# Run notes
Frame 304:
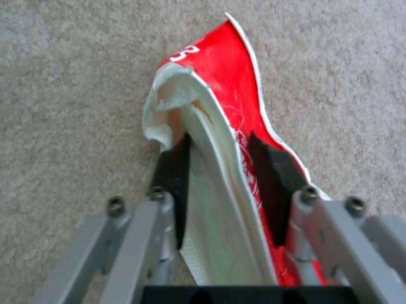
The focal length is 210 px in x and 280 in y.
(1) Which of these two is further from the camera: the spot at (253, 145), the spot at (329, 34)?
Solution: My answer is the spot at (329, 34).
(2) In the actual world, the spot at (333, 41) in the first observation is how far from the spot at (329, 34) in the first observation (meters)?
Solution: It comes to 0.006 m.
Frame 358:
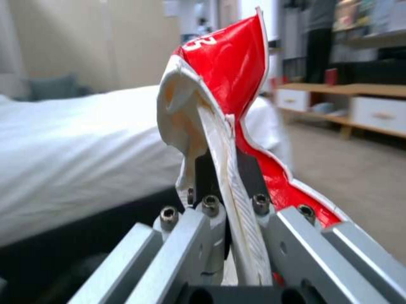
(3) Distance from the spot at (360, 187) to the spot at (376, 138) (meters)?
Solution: Somewhere around 0.877 m.
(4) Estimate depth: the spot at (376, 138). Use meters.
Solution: That's 1.911 m.
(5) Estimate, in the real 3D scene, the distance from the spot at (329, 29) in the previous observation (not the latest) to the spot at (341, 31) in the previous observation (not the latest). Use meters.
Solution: 0.013 m or so.
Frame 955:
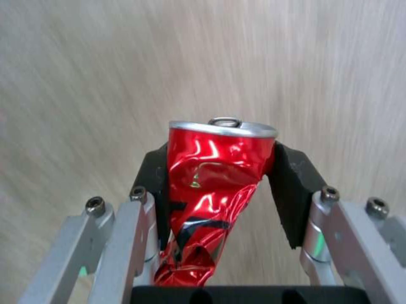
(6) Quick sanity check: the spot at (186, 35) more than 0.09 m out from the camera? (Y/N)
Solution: Y
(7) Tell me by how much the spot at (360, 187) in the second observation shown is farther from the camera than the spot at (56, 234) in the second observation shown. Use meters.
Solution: by 0.653 m
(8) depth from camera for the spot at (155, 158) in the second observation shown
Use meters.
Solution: Its depth is about 0.730 m.
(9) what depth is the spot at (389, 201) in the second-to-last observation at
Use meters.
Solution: That's 1.186 m.
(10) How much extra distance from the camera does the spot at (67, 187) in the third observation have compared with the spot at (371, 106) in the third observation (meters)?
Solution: The spot at (67, 187) in the third observation is 0.063 m farther back.
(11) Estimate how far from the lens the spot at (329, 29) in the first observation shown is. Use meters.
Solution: It's roughly 0.177 m from the lens.
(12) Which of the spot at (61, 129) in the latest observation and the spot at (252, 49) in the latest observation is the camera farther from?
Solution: Farther: the spot at (61, 129) in the latest observation
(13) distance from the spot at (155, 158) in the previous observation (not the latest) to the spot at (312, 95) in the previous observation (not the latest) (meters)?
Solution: They're about 2.013 m apart.
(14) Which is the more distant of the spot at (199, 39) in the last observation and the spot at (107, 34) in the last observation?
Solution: It's the spot at (107, 34) in the last observation.
